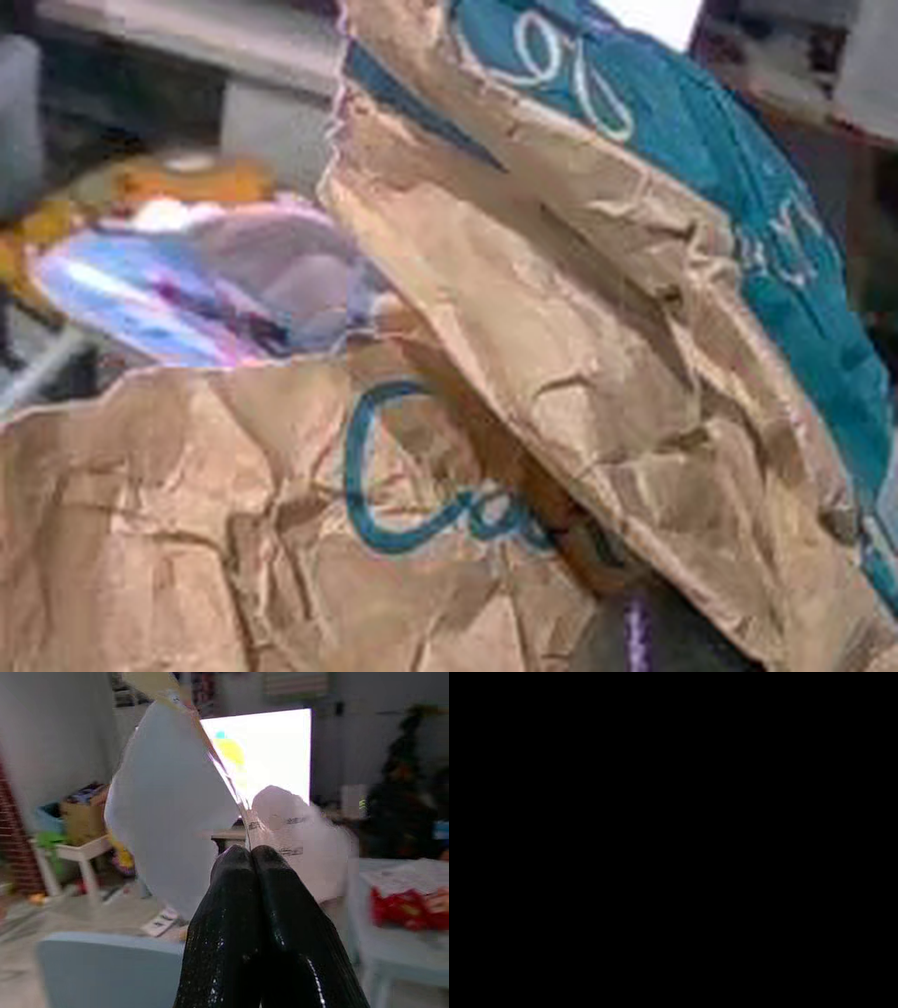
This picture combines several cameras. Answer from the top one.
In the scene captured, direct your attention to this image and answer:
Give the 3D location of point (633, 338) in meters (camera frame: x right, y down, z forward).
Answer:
(0.013, 0.000, 0.096)

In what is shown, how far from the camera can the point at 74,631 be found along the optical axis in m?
0.118

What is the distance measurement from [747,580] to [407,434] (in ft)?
0.171

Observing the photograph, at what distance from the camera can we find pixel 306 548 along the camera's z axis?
12.3 centimetres

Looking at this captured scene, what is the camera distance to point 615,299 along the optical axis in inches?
3.91

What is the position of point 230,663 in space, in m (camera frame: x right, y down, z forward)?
(-0.018, 0.027, 0.118)

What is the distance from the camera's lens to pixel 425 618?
0.119 metres

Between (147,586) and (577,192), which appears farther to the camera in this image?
(147,586)

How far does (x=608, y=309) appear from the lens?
98 millimetres

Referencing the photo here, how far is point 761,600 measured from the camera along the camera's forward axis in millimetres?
79

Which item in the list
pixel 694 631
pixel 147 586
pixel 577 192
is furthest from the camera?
pixel 147 586

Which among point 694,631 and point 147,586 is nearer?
point 694,631

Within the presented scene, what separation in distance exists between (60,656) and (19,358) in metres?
1.442

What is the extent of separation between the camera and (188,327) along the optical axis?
3.607ft

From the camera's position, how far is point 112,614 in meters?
0.119

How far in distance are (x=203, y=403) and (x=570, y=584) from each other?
3.8 cm

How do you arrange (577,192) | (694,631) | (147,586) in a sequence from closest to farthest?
(694,631) → (577,192) → (147,586)

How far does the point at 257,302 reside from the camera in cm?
131.6

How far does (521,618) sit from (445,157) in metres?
0.038

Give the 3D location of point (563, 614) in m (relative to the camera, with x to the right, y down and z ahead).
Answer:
(0.010, 0.024, 0.118)

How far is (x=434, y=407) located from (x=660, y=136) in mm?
37

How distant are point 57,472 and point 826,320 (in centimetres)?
6.5
